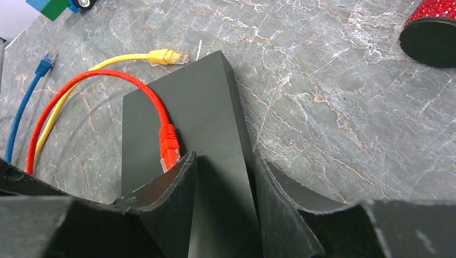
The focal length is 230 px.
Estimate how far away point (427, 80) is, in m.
0.137
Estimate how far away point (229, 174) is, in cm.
14.2
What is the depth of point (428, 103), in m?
0.132
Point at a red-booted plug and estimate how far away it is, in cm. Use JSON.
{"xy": [170, 154], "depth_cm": 15.4}
